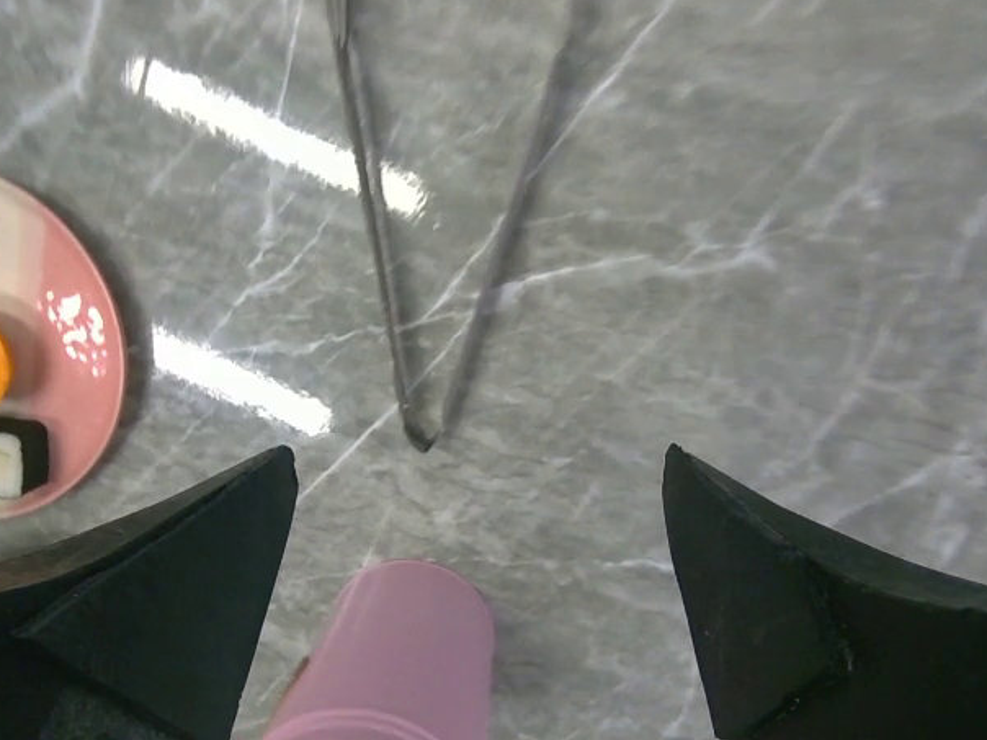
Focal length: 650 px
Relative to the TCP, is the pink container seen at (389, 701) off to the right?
No.

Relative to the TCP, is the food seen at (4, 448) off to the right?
No.

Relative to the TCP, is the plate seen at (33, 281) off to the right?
No.

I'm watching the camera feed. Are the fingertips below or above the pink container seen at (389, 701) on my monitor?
In the photo, the fingertips are above the pink container seen at (389, 701).

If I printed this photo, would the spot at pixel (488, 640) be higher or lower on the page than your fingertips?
The spot at pixel (488, 640) is lower in the photo.

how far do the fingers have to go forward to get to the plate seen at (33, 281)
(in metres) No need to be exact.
Approximately 0.19 m.

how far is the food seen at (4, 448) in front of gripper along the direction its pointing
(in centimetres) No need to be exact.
I'd say 12 cm.

